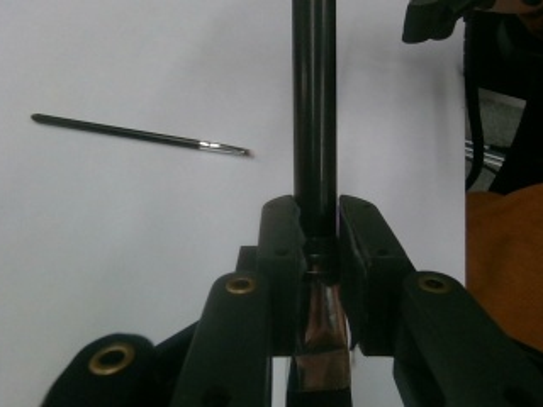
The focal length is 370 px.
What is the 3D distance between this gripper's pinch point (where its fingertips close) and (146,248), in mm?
127

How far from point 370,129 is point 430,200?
0.07m

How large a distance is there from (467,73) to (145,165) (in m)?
0.31

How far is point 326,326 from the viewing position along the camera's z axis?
0.09 metres

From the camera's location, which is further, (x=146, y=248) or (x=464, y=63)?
(x=464, y=63)

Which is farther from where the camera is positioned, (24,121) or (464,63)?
(464,63)

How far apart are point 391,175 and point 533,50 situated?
0.17 metres

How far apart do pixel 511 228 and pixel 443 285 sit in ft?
0.94

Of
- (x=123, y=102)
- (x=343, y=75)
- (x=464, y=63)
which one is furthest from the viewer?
(x=464, y=63)

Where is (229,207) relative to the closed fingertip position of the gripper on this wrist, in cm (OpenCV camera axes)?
(-3.9, -0.5, 11.7)

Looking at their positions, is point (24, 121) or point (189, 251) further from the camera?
point (24, 121)

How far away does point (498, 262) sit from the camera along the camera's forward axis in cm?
28.5

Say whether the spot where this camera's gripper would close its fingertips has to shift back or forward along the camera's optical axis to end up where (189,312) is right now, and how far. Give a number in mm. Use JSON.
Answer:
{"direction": "forward", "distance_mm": 77}

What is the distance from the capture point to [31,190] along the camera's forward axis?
220 millimetres

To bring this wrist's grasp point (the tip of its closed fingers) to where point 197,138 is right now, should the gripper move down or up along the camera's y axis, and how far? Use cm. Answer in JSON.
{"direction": "up", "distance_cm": 5.3}

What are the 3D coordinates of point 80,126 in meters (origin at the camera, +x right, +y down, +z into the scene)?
(-0.128, -0.052, 0.250)

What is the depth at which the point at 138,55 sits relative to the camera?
0.31m

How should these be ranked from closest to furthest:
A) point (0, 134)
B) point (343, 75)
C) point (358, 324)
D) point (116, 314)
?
point (358, 324) < point (116, 314) < point (0, 134) < point (343, 75)

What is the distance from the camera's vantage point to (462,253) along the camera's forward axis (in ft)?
0.76

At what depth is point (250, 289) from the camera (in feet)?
0.23

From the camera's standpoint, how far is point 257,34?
34.6 cm

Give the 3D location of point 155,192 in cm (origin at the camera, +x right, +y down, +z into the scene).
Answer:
(-7.2, -0.7, 23.0)

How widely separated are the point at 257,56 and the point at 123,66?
112 mm

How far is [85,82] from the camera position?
27.9 centimetres

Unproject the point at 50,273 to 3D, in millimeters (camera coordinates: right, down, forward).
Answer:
(-115, 37, 193)

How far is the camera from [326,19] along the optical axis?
8.3 centimetres

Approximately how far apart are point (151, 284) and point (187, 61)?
0.20m
